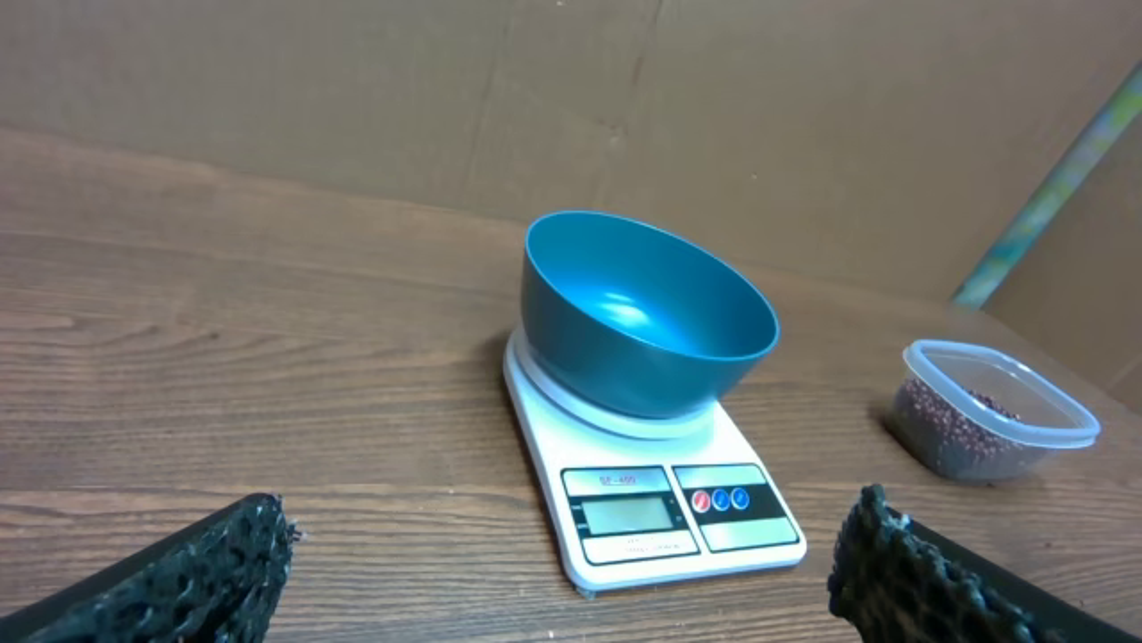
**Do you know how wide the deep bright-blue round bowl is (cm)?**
13.4 cm.

